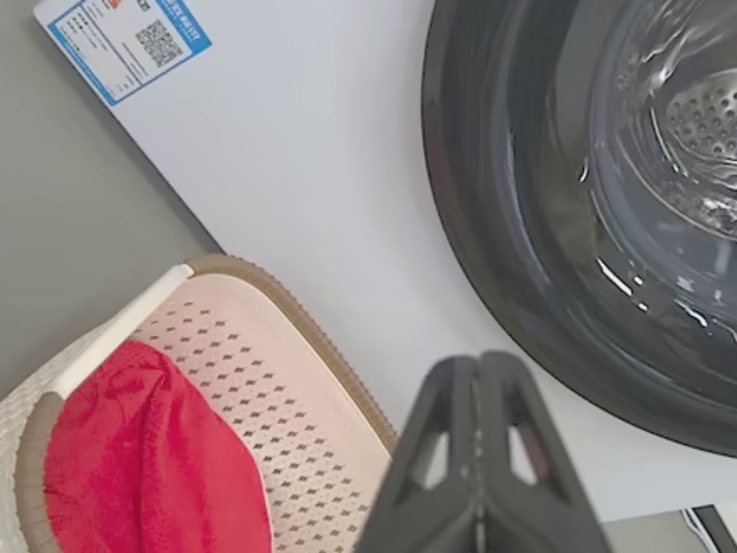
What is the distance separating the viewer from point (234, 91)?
25.98 inches

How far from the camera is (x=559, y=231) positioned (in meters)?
0.579

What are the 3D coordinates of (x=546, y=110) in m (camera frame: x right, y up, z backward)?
(0.119, 0.111, -0.543)

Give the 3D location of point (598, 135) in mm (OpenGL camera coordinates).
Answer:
(157, 98, -553)

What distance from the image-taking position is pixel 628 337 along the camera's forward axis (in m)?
0.606

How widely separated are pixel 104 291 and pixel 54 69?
0.657 feet

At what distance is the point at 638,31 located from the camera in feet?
1.688

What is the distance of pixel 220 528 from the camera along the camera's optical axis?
22.74 inches

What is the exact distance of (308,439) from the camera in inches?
25.72

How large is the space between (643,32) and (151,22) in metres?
0.368

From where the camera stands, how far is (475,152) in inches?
22.00

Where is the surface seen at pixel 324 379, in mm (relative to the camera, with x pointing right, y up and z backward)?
(-32, -79, -644)

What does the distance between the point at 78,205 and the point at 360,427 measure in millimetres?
292

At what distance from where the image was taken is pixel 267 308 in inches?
24.41

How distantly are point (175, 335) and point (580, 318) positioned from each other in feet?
0.962

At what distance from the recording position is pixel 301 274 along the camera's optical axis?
729 mm

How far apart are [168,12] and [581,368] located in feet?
1.346

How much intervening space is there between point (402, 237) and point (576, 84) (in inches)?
7.68
